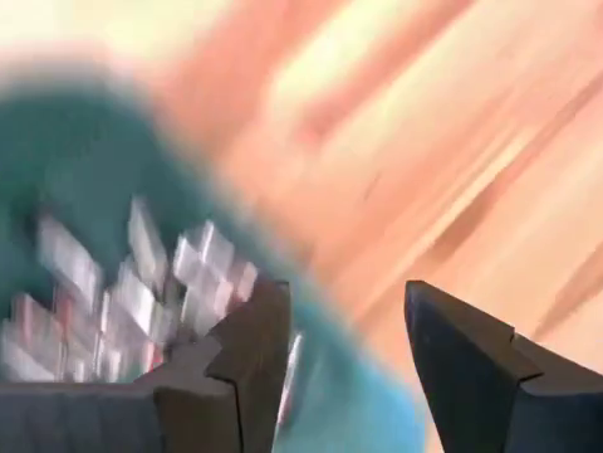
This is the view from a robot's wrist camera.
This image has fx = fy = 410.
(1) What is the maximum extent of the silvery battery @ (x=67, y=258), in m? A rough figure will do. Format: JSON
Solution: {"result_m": 0.04}
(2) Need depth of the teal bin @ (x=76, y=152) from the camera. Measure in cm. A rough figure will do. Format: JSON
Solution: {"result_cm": 19}
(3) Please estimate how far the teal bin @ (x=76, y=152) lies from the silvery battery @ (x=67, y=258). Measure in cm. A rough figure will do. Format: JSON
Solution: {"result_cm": 5}
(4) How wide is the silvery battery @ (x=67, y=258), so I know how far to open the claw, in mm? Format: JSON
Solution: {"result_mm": 17}
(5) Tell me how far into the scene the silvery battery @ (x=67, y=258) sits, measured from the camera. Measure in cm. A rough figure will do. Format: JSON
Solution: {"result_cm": 19}
